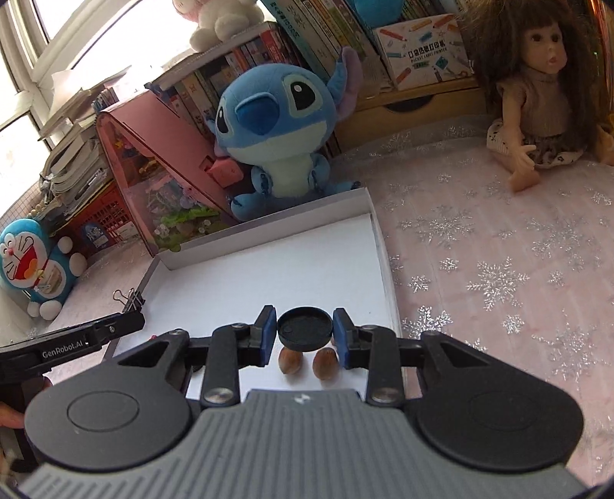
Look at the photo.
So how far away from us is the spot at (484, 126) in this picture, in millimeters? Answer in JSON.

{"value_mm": 316}

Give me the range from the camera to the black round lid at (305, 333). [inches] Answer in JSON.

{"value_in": 5.5}

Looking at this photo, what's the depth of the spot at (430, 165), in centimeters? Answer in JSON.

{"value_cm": 32.3}

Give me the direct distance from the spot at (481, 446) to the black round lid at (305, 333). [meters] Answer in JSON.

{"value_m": 0.109}

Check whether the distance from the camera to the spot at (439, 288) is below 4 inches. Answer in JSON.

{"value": false}

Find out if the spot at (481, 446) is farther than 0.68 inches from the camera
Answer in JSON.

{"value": true}

